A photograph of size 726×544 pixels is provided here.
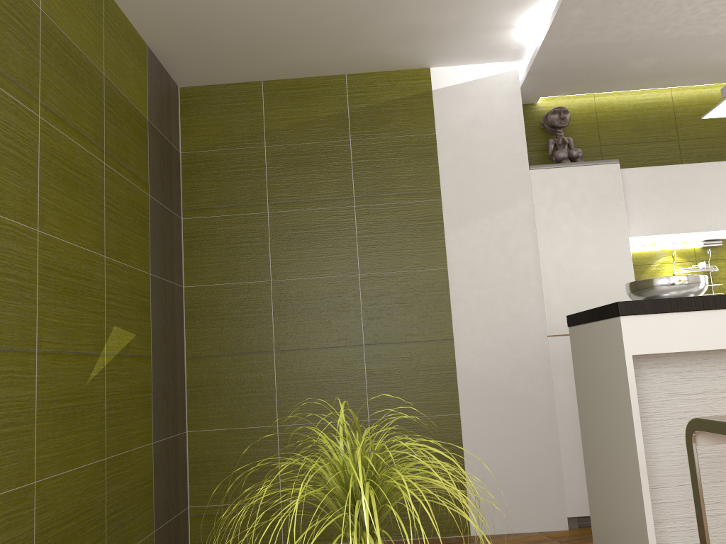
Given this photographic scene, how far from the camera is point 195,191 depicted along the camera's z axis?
3810 mm

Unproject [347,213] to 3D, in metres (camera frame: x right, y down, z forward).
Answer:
(-0.10, -0.35, 3.75)

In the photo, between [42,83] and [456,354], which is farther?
[456,354]

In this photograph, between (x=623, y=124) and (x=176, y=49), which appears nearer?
(x=176, y=49)

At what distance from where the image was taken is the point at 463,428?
11.6 feet

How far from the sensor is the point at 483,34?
352cm

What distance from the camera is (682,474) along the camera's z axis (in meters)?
2.39

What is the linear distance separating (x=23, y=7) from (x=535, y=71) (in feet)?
9.15

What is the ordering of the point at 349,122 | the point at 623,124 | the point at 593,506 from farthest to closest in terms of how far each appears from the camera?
the point at 623,124 → the point at 349,122 → the point at 593,506

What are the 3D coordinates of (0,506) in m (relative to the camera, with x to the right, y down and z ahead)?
(-1.07, 0.69, 1.85)

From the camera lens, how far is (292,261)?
372 cm

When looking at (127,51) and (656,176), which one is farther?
(656,176)

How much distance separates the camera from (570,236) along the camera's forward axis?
145 inches

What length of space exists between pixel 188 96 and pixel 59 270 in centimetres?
194

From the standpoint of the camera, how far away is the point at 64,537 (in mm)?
2201

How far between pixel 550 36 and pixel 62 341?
9.33ft

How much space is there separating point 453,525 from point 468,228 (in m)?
1.68

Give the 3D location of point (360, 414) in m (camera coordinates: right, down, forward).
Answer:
(-0.01, 0.81, 3.58)

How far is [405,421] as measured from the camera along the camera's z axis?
356cm

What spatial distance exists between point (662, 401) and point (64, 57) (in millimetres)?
2677

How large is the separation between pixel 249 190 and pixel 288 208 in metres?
0.27

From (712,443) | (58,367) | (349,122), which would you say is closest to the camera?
(712,443)

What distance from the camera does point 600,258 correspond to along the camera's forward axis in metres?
3.67
